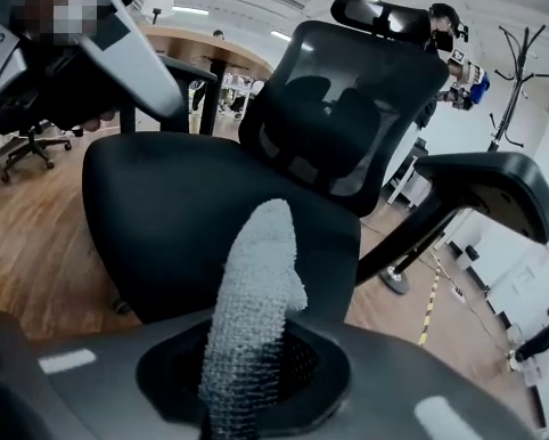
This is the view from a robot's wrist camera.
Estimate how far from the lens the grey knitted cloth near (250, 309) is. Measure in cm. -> I'd estimate 6.7 centimetres.
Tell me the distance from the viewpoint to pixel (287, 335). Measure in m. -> Estimated at 0.068 metres.
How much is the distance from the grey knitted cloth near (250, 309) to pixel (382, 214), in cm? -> Roughly 218.3 centimetres.
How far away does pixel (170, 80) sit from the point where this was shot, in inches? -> About 3.0 inches from the camera.
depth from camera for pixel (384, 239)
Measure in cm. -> It's about 26.0 centimetres away.
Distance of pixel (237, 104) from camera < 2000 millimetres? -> No.
